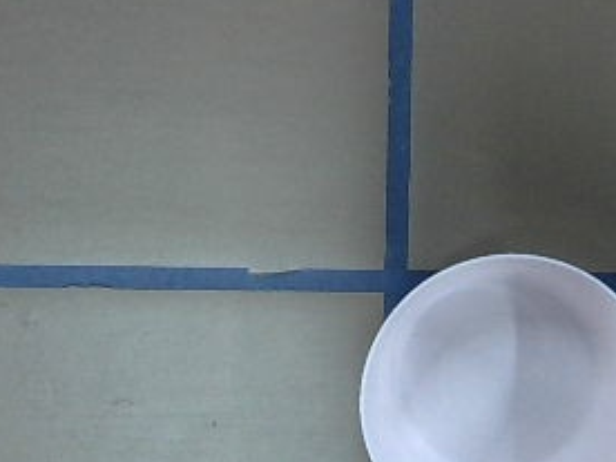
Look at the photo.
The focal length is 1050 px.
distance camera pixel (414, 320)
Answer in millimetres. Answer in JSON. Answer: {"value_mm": 437}
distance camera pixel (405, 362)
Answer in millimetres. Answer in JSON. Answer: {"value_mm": 442}
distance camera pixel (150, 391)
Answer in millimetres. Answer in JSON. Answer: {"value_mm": 460}
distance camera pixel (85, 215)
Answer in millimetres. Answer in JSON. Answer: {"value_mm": 452}
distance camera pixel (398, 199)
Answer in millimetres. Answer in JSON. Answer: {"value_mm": 442}
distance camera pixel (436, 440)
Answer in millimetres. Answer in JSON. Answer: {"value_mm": 445}
